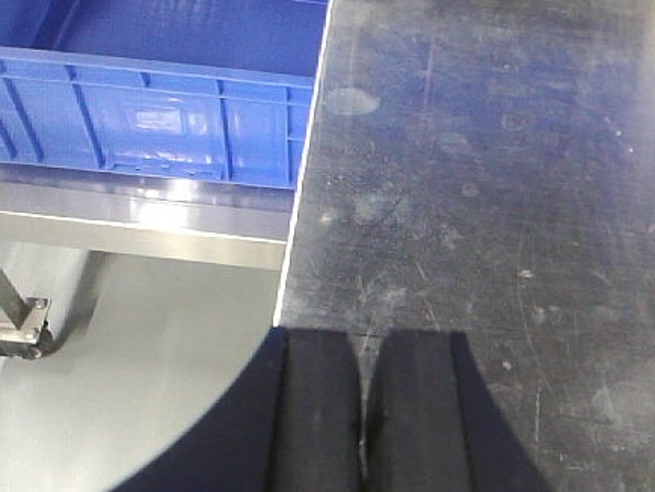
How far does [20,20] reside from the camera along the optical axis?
86.9 cm

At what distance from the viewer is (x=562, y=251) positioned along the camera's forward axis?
0.295m

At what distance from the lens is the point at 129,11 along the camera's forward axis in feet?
3.136

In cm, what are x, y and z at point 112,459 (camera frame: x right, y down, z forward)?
(-29.9, 29.7, 106.9)

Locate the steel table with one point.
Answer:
[577,192]

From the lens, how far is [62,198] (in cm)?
79.1

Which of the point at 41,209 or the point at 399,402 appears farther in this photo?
the point at 41,209

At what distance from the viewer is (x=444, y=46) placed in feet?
1.169

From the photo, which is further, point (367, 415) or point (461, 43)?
point (461, 43)

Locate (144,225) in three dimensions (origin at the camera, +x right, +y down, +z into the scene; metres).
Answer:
(-0.187, -0.021, 0.771)

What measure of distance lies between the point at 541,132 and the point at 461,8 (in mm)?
86

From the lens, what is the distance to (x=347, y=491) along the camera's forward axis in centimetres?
8.5

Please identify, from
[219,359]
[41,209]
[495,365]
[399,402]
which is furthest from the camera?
[219,359]

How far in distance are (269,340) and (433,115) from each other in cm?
23.8

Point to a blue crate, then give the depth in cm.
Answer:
[138, 39], 92.7 cm

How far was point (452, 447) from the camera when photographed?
91 mm

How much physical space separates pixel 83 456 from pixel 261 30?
2.085 ft

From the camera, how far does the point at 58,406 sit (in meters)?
1.115

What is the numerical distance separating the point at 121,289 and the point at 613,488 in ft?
3.501
